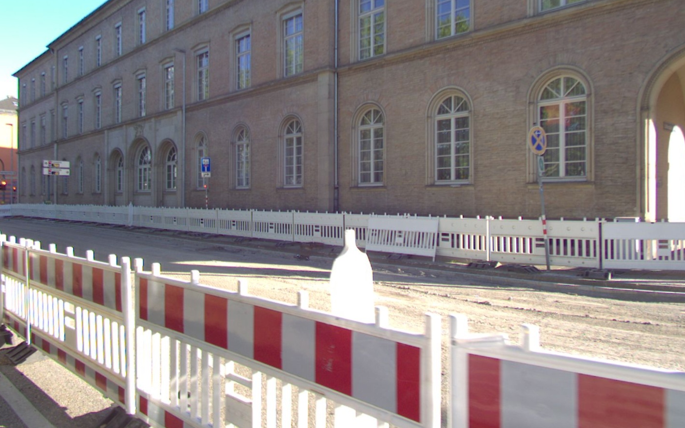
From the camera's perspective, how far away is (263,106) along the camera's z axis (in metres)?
19.6

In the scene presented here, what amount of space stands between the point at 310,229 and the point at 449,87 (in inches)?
273

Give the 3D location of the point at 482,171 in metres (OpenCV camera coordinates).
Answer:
(3.85, -1.15, 13.93)

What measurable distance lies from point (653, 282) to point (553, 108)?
556 cm

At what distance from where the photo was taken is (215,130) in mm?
21880

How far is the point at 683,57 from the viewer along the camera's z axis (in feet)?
36.3

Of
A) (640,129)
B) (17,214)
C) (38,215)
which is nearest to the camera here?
(640,129)

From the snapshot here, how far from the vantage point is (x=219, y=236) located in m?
18.2

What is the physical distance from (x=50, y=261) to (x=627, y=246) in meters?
13.9

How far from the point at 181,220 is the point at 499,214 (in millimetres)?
12879

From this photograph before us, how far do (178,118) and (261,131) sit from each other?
671cm

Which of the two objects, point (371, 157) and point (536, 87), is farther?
point (371, 157)

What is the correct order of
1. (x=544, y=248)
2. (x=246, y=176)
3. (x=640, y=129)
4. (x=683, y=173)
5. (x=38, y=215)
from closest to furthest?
(x=640, y=129)
(x=544, y=248)
(x=683, y=173)
(x=246, y=176)
(x=38, y=215)

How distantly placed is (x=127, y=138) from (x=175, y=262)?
1921cm

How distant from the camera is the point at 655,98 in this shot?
11.5 metres

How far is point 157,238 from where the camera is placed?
20006mm

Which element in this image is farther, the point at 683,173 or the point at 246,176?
the point at 246,176

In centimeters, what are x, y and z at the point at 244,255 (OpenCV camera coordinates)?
(-307, 126, 1489)

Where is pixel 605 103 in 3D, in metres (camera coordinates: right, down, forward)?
(6.11, -2.54, 11.91)

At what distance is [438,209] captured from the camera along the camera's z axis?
48.8ft

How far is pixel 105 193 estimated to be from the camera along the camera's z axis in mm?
30217

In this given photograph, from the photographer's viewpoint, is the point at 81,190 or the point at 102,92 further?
the point at 81,190

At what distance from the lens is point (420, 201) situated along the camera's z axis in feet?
50.1
